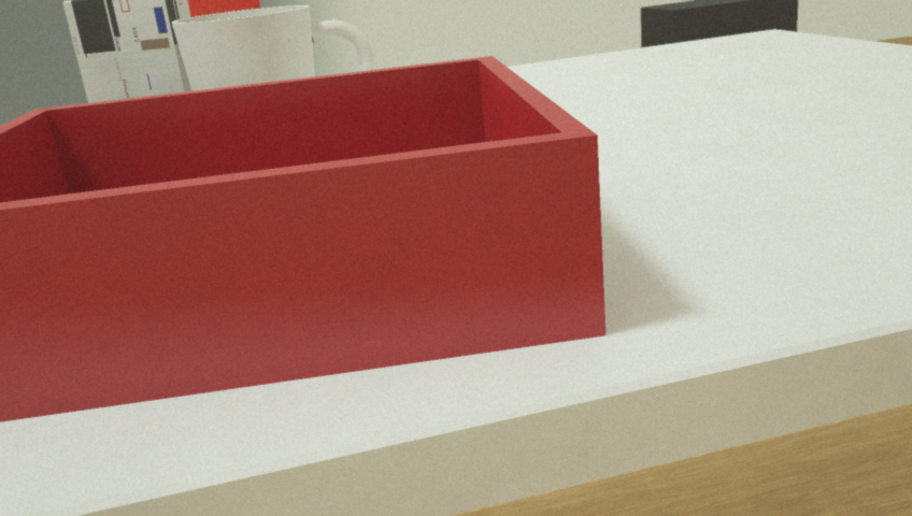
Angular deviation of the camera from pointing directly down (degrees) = 69 deg
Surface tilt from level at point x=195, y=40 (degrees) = 86 deg
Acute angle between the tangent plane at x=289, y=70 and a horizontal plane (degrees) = 85 deg
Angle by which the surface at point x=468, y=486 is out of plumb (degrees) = 0 deg
